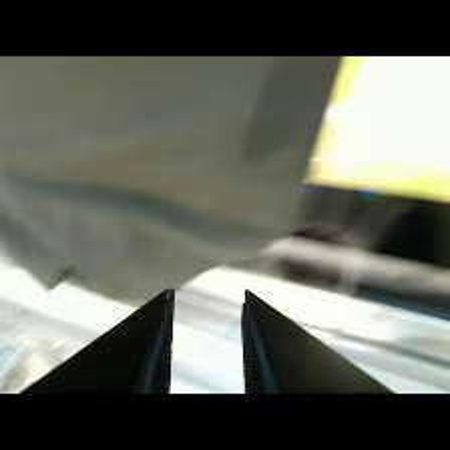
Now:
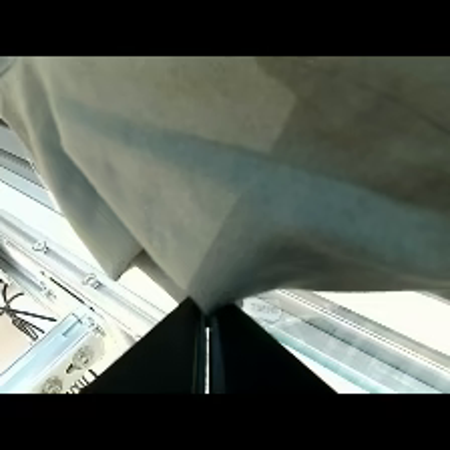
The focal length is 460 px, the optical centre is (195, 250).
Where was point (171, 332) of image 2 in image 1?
on the gripper
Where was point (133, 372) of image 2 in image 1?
on the gripper
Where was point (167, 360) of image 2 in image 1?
on the gripper
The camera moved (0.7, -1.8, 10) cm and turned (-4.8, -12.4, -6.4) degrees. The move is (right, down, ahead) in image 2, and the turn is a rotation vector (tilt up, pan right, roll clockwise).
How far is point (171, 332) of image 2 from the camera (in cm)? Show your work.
In image 1: it moves with the camera, so can't triangulate
Depth ≈ 12.3 cm
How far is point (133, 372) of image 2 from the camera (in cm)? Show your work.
In image 1: it moves with the camera, so can't triangulate
Depth ≈ 10.3 cm
